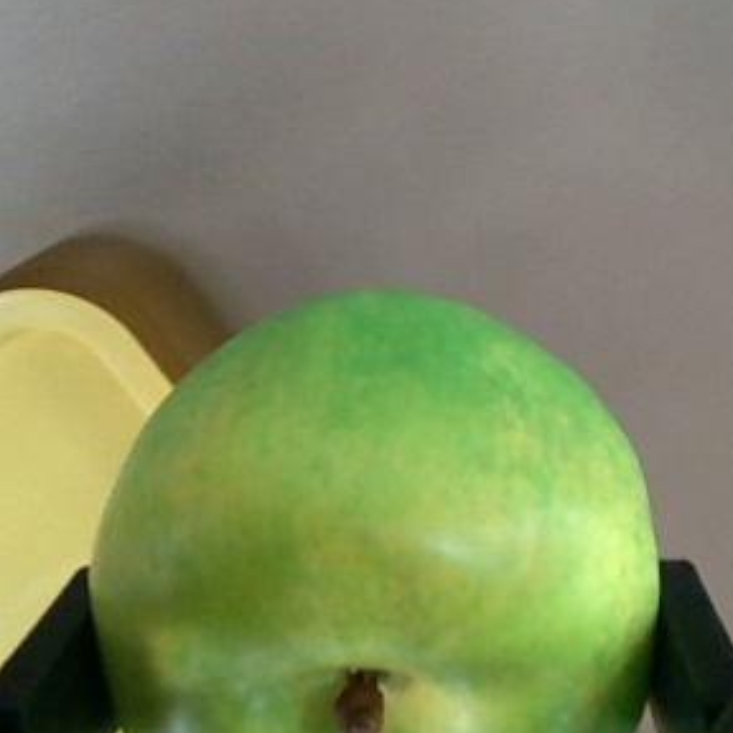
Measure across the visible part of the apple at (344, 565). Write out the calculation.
True size ≈ 7.5 cm
Endpoints: (92, 565), (655, 565)
Apparent size = 655 - 92 = 563 px
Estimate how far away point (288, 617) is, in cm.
11.5
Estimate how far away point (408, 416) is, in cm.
12.4
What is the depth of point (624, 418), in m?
0.387
